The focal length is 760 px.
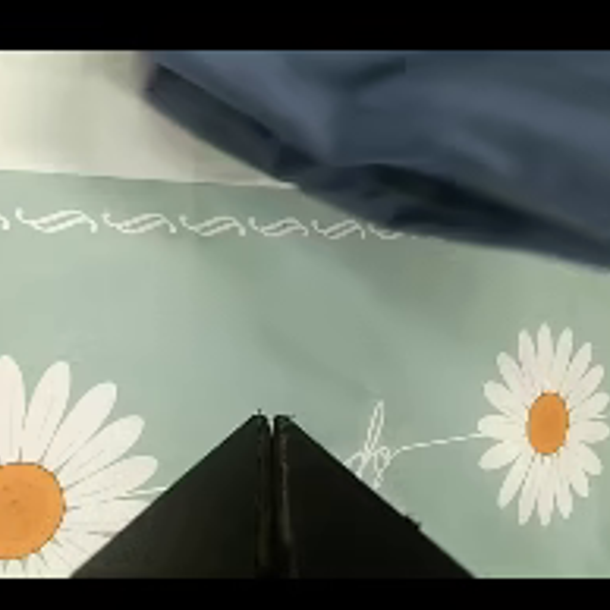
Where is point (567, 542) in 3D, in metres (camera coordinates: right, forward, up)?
(0.161, 0.463, -0.146)

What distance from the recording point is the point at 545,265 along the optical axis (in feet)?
1.490

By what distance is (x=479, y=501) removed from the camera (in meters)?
0.422

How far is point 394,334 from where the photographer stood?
39.1cm

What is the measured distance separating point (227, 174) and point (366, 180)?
72 millimetres

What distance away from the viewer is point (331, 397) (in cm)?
36.9

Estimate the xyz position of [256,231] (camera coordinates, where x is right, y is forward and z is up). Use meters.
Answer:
(-0.022, 0.347, 0.034)

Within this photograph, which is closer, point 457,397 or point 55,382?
point 55,382

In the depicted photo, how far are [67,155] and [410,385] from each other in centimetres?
20.5

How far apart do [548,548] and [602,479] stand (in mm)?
62

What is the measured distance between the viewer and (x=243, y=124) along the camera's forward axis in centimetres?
34.1

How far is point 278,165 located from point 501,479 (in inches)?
8.71

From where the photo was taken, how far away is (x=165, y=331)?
1.054 ft

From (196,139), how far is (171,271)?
5.9 cm

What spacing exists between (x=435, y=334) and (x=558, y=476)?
132 mm

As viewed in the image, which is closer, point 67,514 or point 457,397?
point 67,514

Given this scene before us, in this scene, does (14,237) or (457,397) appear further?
(457,397)

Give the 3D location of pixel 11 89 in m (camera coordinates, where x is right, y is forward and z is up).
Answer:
(-0.112, 0.287, 0.082)

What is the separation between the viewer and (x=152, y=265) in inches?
12.54

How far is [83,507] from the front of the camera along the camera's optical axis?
29.9 centimetres

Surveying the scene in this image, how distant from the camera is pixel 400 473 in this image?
392 mm
